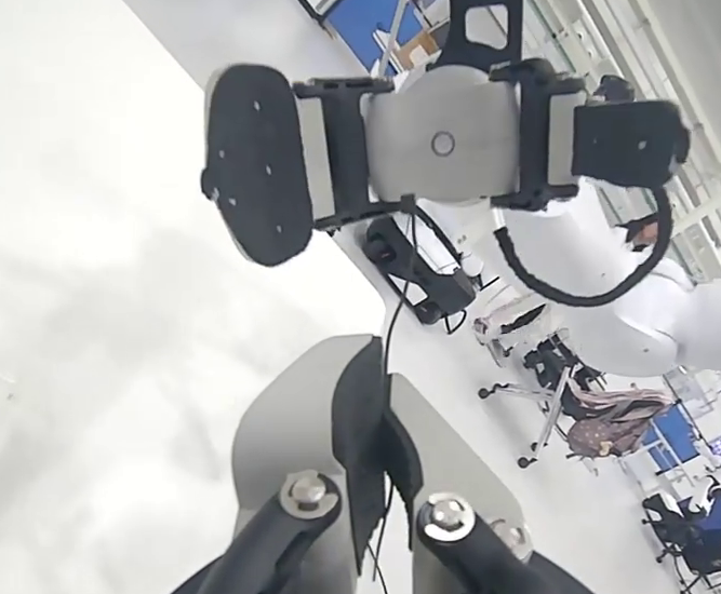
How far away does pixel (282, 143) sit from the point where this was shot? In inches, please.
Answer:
Pixel (282, 143) sits about 6.7 inches away.
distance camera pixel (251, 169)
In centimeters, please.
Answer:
Looks like 16.4 centimeters.
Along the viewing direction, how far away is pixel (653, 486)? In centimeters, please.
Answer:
437.3 centimeters.
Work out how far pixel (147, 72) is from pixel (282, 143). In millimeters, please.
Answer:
Straight line: 523 millimeters.
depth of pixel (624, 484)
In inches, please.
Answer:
The camera is 169.7 inches from pixel (624, 484).
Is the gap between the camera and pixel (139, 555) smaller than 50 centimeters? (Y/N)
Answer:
Y.
